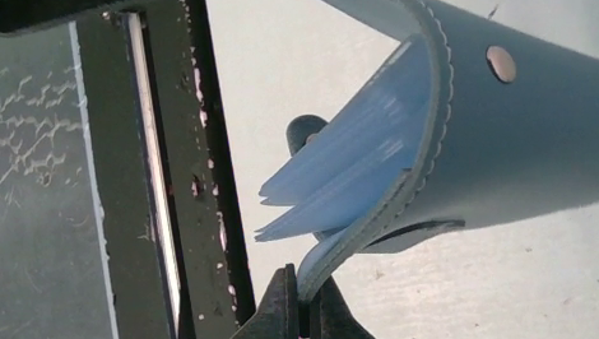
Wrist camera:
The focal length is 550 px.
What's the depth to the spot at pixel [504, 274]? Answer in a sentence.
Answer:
The z-distance from the camera to the spot at pixel [504, 274] is 242 millimetres.
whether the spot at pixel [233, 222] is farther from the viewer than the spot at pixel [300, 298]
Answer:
yes
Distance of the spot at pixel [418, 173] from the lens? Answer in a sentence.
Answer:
The range from the camera to the spot at pixel [418, 173] is 87 millimetres.
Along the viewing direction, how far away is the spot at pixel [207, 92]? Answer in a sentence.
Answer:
The z-distance from the camera to the spot at pixel [207, 92] is 361 millimetres.
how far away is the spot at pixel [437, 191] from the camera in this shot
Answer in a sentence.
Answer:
The camera depth at the spot at pixel [437, 191] is 92 millimetres.
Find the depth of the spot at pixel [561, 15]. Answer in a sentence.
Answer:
From where the picture was taken, the spot at pixel [561, 15] is about 235 millimetres away.
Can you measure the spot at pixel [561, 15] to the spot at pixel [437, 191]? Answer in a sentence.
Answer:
The vector from the spot at pixel [561, 15] to the spot at pixel [437, 191] has a length of 181 millimetres.
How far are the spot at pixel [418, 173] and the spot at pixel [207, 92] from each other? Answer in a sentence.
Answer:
The distance from the spot at pixel [418, 173] to the spot at pixel [207, 92] is 289 millimetres.
